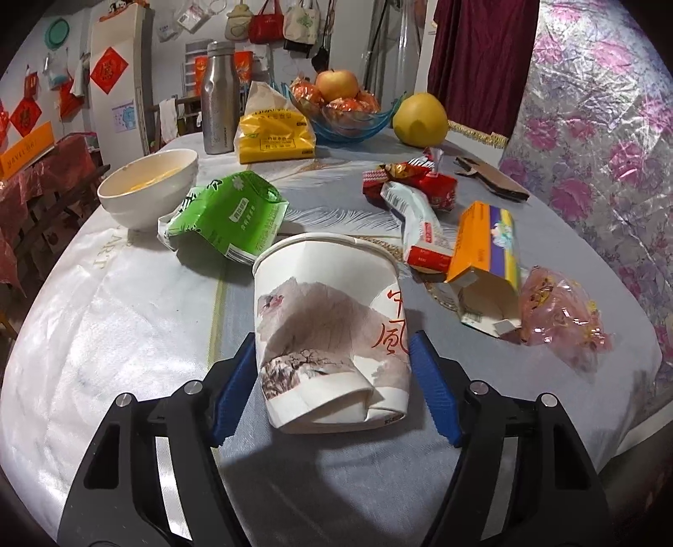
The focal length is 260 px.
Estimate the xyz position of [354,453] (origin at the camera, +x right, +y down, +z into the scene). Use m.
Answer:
(0.008, 0.089, 0.102)

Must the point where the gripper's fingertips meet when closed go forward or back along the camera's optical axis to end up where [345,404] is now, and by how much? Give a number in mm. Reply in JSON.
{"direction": "back", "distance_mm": 41}

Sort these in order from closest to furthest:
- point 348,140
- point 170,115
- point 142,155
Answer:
point 348,140 → point 170,115 → point 142,155

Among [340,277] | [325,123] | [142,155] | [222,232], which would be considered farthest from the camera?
[142,155]

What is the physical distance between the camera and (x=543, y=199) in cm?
51.3

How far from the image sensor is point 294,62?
1.694 meters

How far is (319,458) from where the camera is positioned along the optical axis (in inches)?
3.88

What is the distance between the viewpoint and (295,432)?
9.4 centimetres

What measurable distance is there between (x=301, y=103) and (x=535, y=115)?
24.27 inches

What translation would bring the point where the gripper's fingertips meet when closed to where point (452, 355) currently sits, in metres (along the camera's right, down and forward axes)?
(0.074, 0.020, 0.017)

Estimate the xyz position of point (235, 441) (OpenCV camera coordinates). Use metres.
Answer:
(-0.050, 0.084, 0.099)

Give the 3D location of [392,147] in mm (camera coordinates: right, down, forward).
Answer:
(114, -252, 487)

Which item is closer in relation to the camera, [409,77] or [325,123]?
[325,123]

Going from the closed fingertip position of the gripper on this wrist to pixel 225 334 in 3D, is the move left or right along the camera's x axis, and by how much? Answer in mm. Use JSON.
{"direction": "left", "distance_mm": 69}

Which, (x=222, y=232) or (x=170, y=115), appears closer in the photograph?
(x=222, y=232)

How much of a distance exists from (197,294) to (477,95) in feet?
3.360

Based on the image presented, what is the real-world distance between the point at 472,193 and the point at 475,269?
0.903ft

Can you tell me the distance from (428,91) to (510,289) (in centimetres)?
111.9

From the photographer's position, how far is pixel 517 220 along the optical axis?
1.010 feet

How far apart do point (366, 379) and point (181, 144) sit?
608mm

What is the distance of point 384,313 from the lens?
11.5 centimetres

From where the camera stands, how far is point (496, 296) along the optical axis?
0.464ft

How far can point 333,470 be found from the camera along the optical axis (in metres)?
0.094

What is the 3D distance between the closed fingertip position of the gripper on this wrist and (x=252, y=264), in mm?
86

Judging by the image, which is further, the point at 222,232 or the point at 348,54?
the point at 348,54

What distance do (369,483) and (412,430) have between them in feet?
0.120

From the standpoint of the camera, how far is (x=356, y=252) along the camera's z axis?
121 mm
